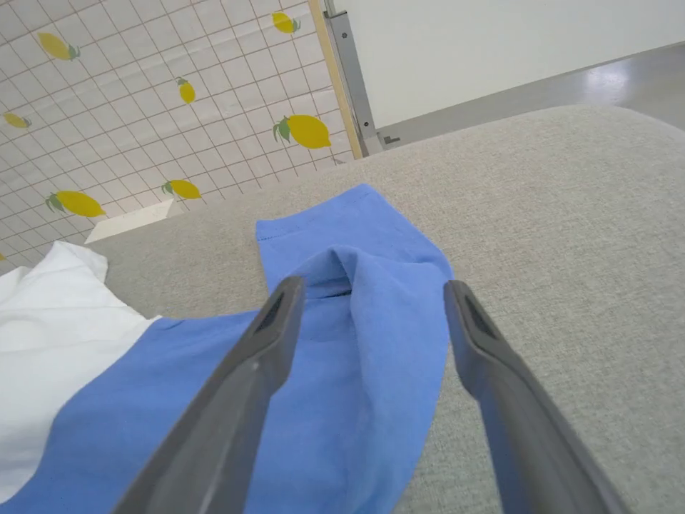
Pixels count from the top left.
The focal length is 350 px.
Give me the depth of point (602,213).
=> 0.218 m
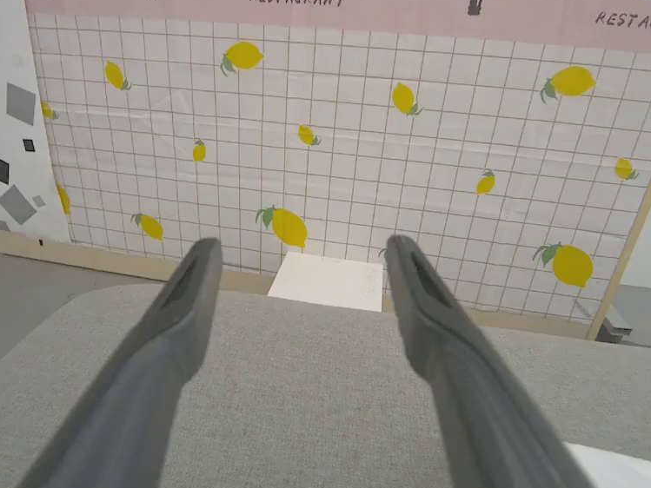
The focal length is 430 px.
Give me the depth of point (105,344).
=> 0.362 m
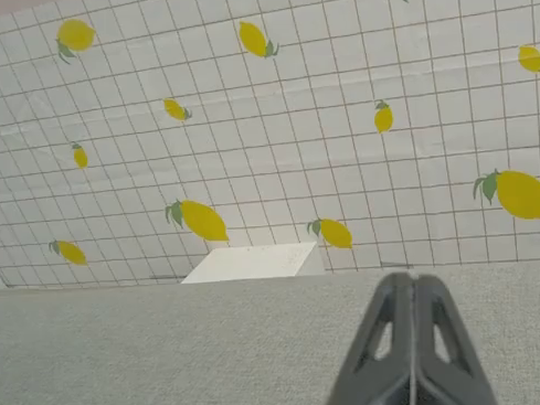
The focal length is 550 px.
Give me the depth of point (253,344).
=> 0.351 m
